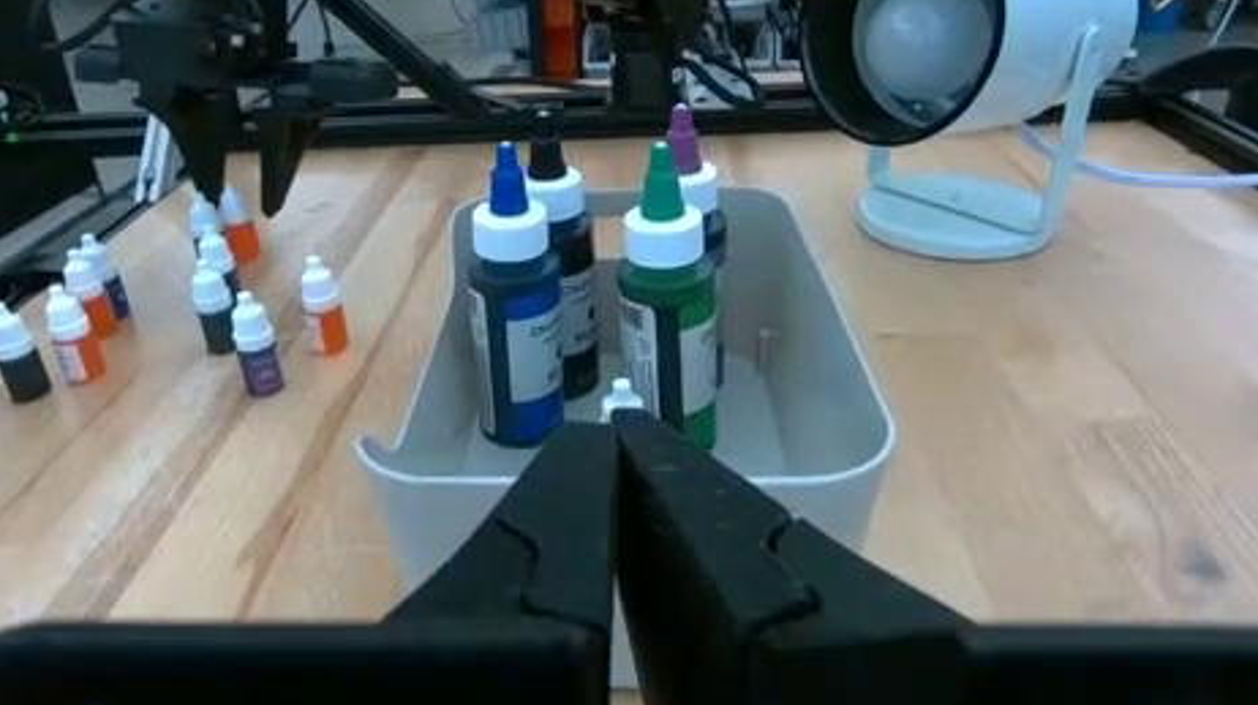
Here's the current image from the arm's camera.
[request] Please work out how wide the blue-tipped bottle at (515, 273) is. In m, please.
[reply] 0.033
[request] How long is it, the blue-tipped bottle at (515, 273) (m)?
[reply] 0.115
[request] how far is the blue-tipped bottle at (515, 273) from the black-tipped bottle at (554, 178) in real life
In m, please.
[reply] 0.048
